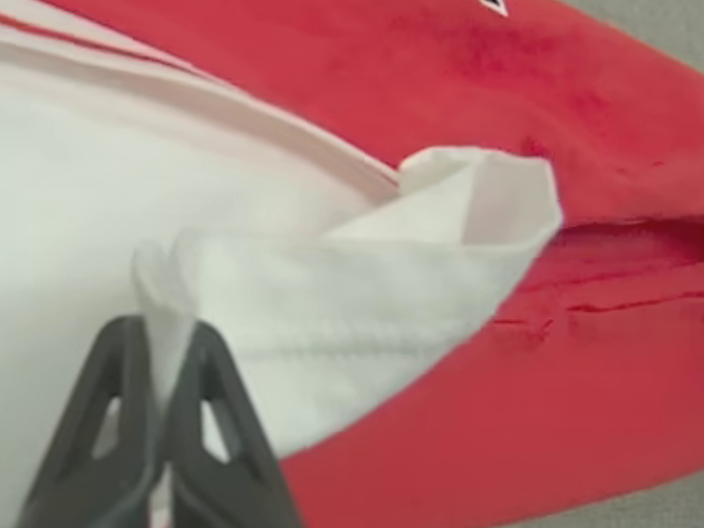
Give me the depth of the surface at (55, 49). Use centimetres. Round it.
Around 14 centimetres
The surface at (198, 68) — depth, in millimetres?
Around 179 millimetres
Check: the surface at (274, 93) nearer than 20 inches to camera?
Yes
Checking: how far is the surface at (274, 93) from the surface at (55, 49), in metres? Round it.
Around 0.06 metres
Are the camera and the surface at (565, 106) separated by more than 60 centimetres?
No
